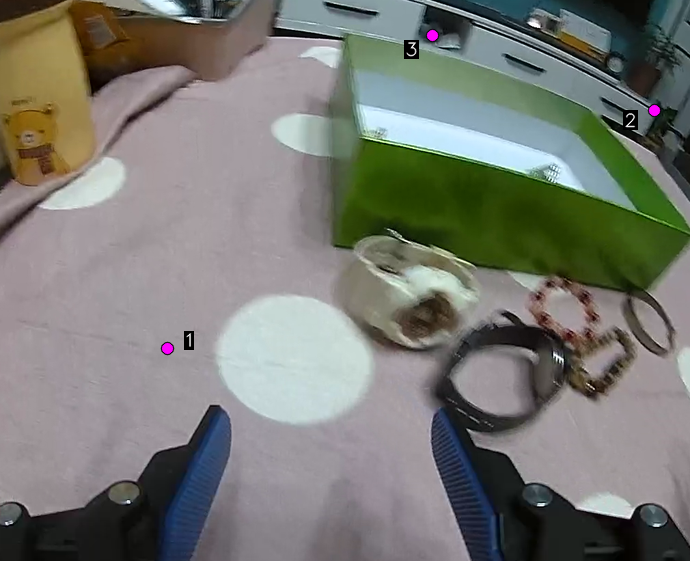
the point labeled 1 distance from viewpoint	17.8 cm.
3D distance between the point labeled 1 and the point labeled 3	193.9 cm.
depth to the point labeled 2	174.6 cm.
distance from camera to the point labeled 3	165.8 cm.
